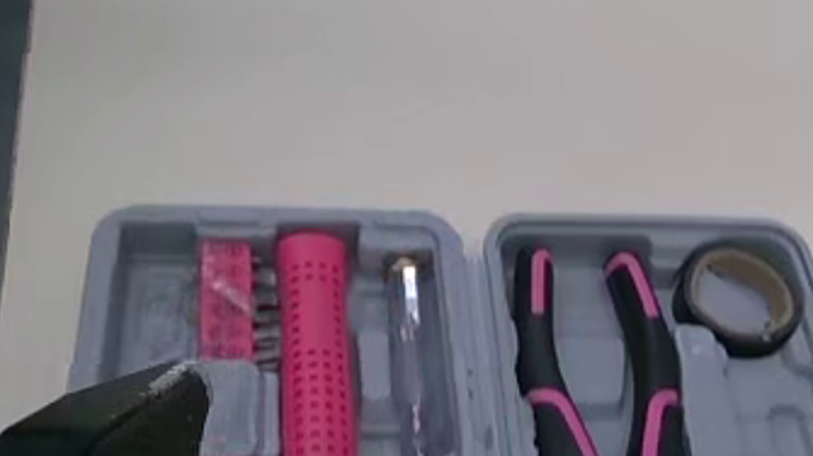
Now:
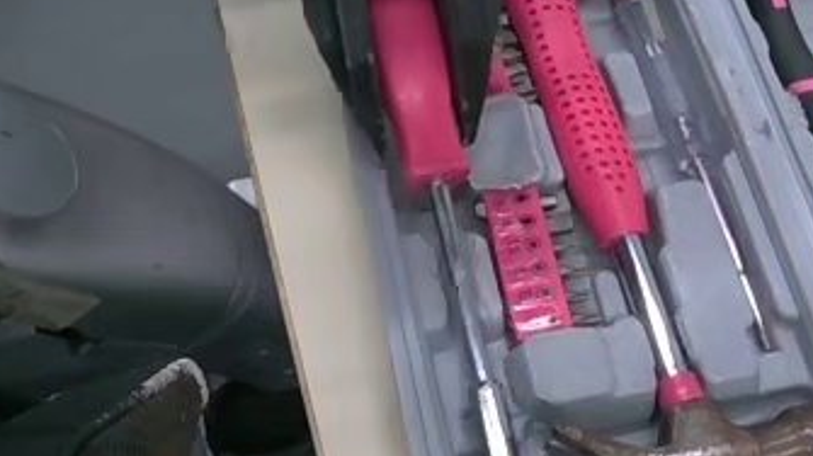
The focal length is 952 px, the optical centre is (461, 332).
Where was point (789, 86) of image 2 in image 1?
[527, 393]
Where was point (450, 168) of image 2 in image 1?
hidden
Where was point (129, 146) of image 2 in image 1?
out of view
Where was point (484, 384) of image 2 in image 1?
out of view
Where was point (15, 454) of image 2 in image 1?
on the gripper
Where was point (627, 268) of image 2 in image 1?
out of view
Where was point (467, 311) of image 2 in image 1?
out of view
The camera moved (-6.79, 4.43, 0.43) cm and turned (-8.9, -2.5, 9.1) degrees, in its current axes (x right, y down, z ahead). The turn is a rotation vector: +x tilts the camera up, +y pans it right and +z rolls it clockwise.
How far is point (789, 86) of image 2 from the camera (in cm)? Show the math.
Match in image 1: (527, 393)
Lens distortion: small
Corrected for the turn = (527, 393) rotated by (8.9, 2.5, -9.1) degrees = (566, 231)
Disparity in x = 566 - 789 = -223 px
Pixels from centre = 566 - 461 = 105 px
Depth = (focal length * move right - pixels from centre * move ahead) / disparity = (952 * (-6.79) - 105 * 0.43) / (-223) = (-6464.08 - 45.15) / (-223) = -6509.23 / (-223) = 29.2 cm
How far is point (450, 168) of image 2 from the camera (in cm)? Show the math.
Match in image 1: hidden, so can't triangulate
Estimated depth ≈ 24.3 cm
